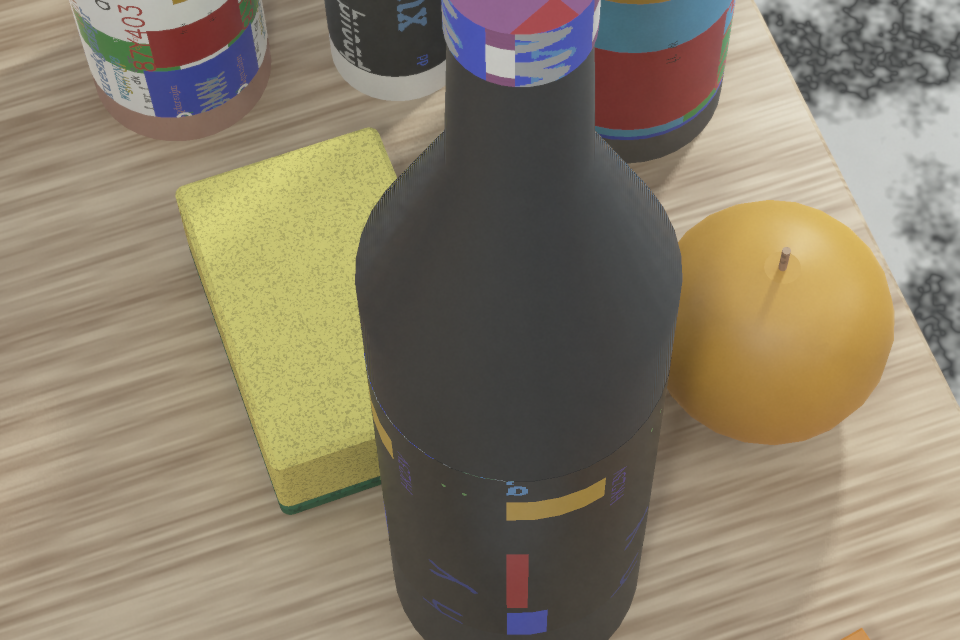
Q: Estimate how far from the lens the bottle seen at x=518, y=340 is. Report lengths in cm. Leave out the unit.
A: 46.5
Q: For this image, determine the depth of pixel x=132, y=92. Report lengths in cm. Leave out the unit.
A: 71.1
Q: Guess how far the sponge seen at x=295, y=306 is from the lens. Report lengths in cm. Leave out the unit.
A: 66.1
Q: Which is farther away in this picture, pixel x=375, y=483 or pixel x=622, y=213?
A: pixel x=375, y=483
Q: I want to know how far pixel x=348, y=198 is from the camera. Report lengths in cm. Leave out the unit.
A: 67.8
